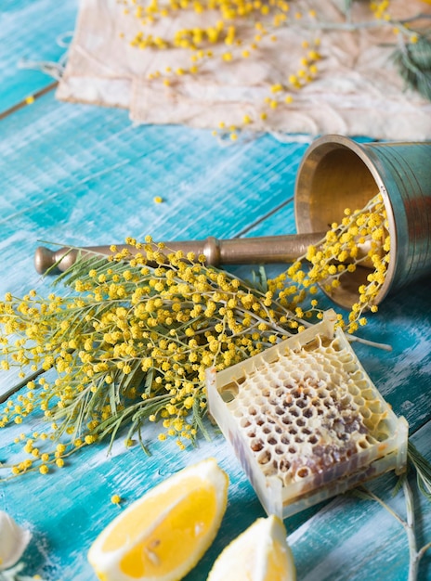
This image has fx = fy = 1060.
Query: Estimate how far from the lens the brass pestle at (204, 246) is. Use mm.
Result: 547 millimeters.
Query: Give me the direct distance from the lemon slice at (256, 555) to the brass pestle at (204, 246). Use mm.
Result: 184 millimeters.
